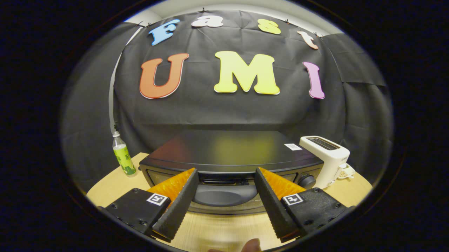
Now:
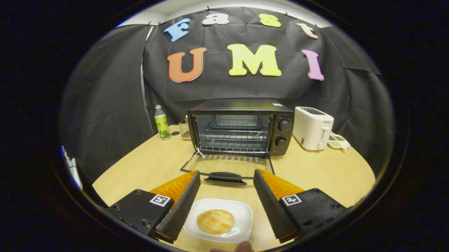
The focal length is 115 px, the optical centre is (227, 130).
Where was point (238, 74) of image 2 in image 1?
[225, 91]
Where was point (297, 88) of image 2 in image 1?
[297, 110]
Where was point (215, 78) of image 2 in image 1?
[195, 95]
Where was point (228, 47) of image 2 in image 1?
[216, 54]
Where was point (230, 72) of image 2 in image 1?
[216, 88]
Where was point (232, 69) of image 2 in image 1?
[219, 84]
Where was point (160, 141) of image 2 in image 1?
[126, 177]
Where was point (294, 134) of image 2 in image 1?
hidden
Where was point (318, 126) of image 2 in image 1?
[335, 165]
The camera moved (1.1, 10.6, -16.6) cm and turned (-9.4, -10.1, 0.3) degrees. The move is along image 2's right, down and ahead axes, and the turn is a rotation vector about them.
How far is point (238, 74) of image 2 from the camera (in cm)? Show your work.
Match in image 1: (225, 91)
Lens distortion: too large to triangulate
Depth: about 63.0 cm
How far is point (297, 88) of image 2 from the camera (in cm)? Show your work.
Match in image 1: (297, 110)
Lens distortion: too large to triangulate
Depth: about 60.7 cm
